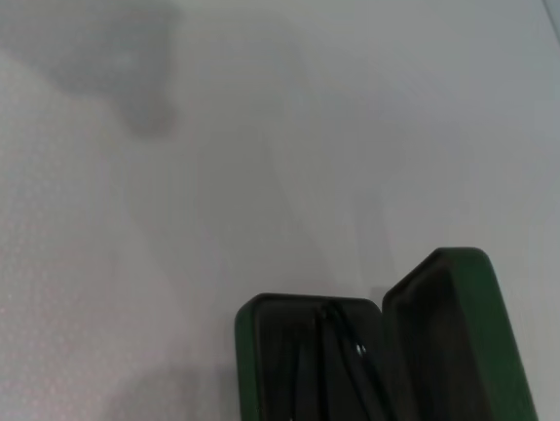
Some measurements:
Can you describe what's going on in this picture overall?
An open case lies on a pale, mostly bare surface, with its bottom part cut off by the edge of the photo. Some thin, dark items are resting inside it, and soft shadows fall across the surface.
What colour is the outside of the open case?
The outside of the case is dark green.
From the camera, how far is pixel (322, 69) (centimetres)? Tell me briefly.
Maybe 30.5 cm.
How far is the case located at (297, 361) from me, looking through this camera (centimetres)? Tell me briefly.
About 20.9 cm from the camera.
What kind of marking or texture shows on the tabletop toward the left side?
It has a fine, speckled texture of tiny light dots.
